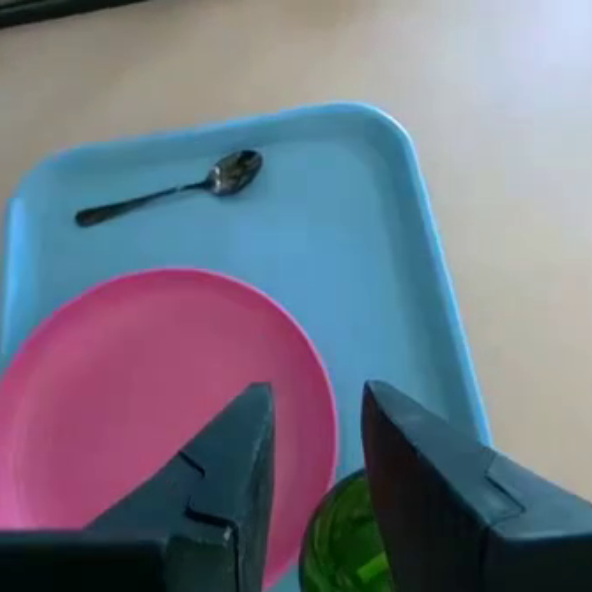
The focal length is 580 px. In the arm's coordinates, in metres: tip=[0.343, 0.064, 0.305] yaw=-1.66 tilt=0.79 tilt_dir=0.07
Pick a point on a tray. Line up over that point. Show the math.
Tray: at (324, 235)
Spot straight below the gripper: (362, 530)
Gap right in the picture ≈ -0.018 m
Gap up in the picture ≈ 0.228 m
Picture right, in the arm's axes = (cos(yaw), sin(yaw)) = (cos(-1.66), sin(-1.66)) = (-0.089, -0.996)
Picture up, in the arm's axes = (-sin(yaw), cos(yaw)) = (0.996, -0.089)
Move = gap right × picture right + gap up × picture up = -0.018 × (-0.089, -0.996) + 0.228 × (0.996, -0.089) = (0.229, -0.002) m
Target = tip + move = (0.343, 0.064) + (0.229, -0.002) = (0.572, 0.062) m
Length of the move = √(0.229² + (-0.002)²) = 0.229 m
Lined up to begin with (within 0.02 m)? 0.229 ≥ 0.02, so no
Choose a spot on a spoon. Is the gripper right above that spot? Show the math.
Spoon: at (230, 175)
Spot straight below the gripper: (362, 530)
Gap right in the picture ≈ -0.096 m
Gap up in the picture ≈ 0.287 m
Picture right, in the arm's axes = (cos(yaw), sin(yaw)) = (cos(-1.66), sin(-1.66)) = (-0.089, -0.996)
Picture up, in the arm's axes = (-sin(yaw), cos(yaw)) = (0.996, -0.089)
Move = gap right × picture right + gap up × picture up = -0.096 × (-0.089, -0.996) + 0.287 × (0.996, -0.089) = (0.294, 0.070) m
Target = tip + move = (0.343, 0.064) + (0.294, 0.070) = (0.637, 0.134) m
Length of the move = √(0.294² + 0.070²) = 0.302 m
Lined up (within 0.02 m)? 0.302 ≥ 0.02, so no
